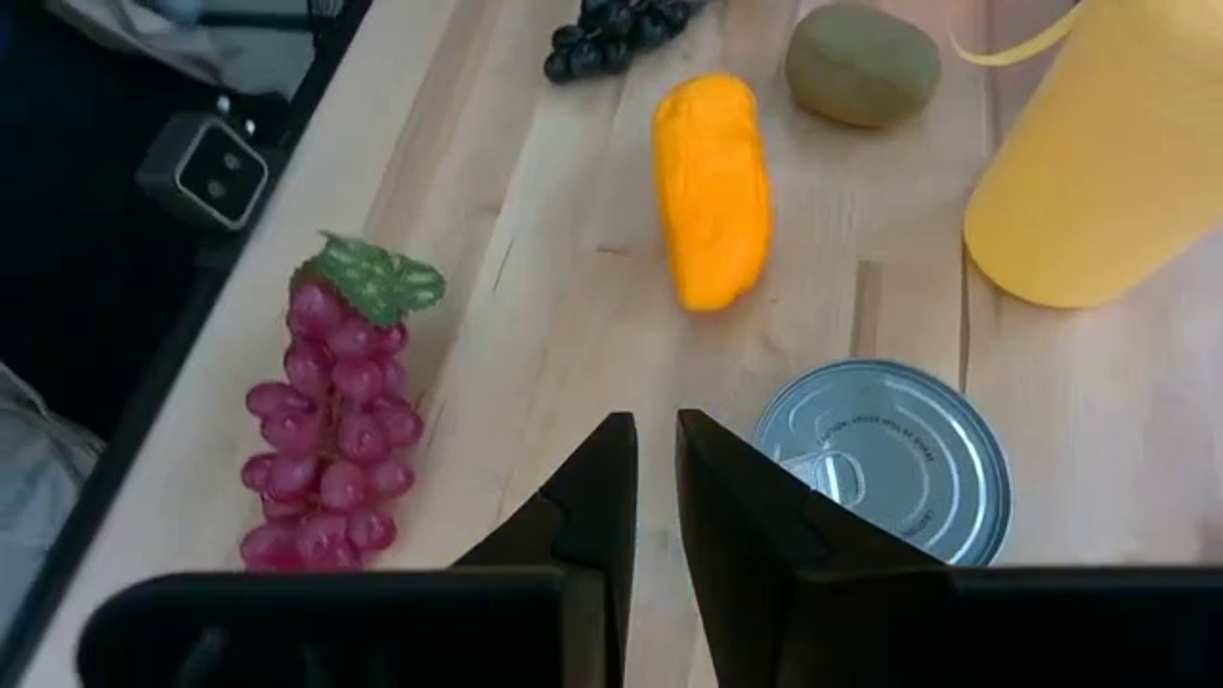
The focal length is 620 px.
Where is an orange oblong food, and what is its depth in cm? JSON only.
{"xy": [711, 188], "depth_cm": 25.5}
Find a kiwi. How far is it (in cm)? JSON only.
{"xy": [864, 62], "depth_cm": 27.7}
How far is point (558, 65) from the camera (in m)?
0.342
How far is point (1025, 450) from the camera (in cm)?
23.8
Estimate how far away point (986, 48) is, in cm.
31.7
